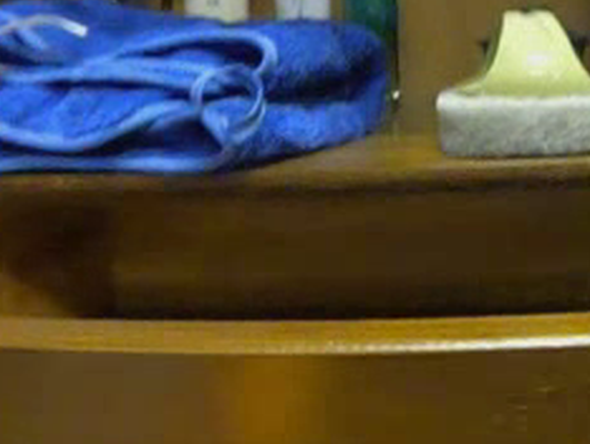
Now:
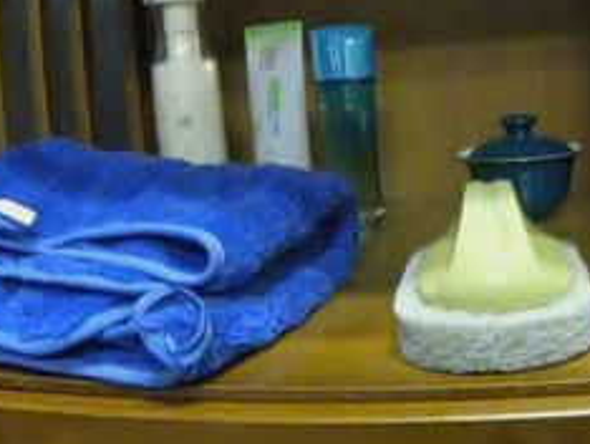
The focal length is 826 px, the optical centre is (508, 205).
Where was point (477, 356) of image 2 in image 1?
[520, 138]
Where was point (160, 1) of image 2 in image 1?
out of view
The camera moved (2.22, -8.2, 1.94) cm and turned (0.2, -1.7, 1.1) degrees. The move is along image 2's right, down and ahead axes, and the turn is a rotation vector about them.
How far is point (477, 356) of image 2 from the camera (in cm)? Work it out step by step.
Match in image 1: (520, 138)
Lens distortion: too large to triangulate
Depth ≈ 26.7 cm
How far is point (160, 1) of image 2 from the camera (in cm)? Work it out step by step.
Match in image 1: out of view, so can't triangulate
Depth ≈ 46.8 cm
